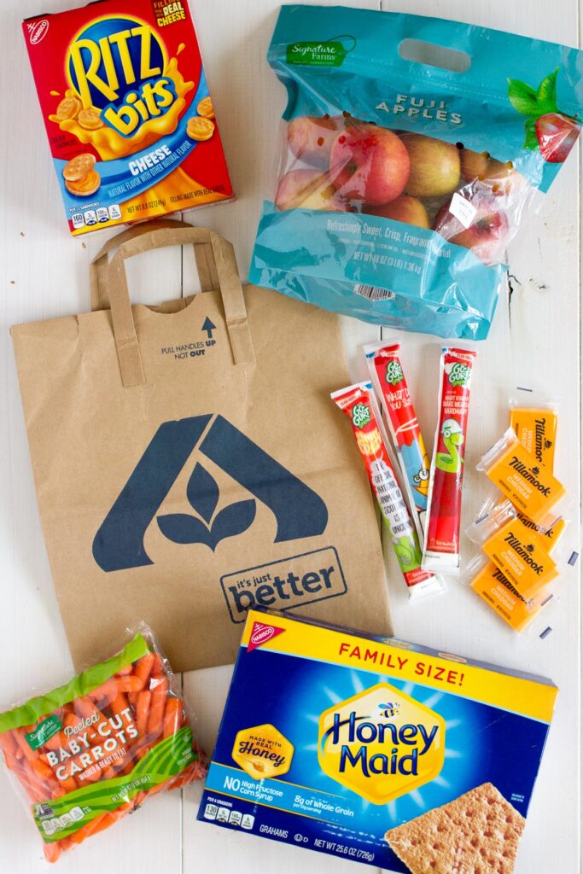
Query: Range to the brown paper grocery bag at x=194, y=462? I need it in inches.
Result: About 40.7 inches.
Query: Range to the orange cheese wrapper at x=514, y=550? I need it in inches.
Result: About 39.7 inches.
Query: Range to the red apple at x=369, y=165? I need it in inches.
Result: About 36.8 inches.
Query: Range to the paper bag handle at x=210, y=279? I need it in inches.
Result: About 41.1 inches.
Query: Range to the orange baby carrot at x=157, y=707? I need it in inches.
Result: About 39.4 inches.
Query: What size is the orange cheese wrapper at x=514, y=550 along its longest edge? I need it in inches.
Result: About 3.2 inches.
